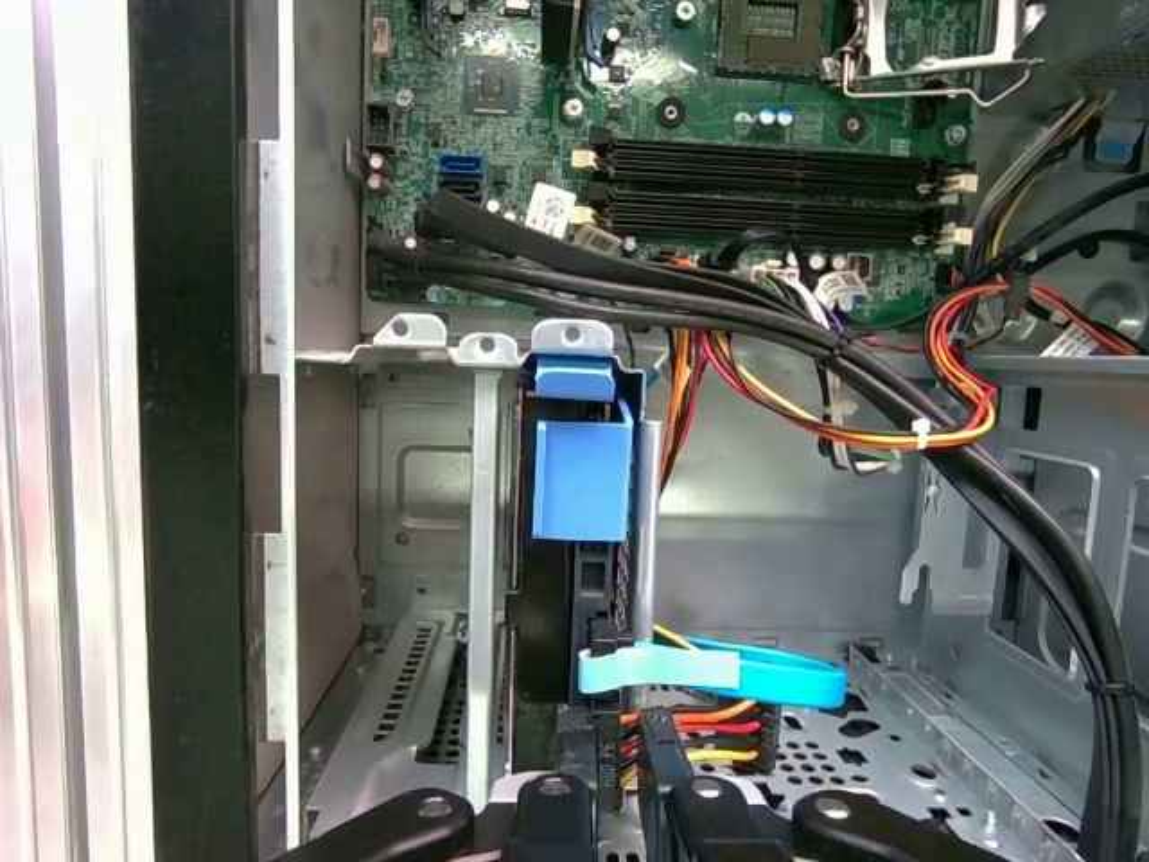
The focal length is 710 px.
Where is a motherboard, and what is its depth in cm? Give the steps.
Location: (692, 121)
Edges: (365, 72), (950, 177)
Size in the image = √((950 − 365)² + (177 − 72)²) = 594 px
Real size ≈ 23.3 cm
Distance = focal length × real size ÷ size in the image = 710 × 23.3 ÷ 594 = 27.9 cm
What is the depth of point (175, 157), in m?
0.127
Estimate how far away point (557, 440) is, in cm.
15.4
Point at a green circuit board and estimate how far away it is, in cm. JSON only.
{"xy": [428, 108], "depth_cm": 27.6}
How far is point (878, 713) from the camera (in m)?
0.274
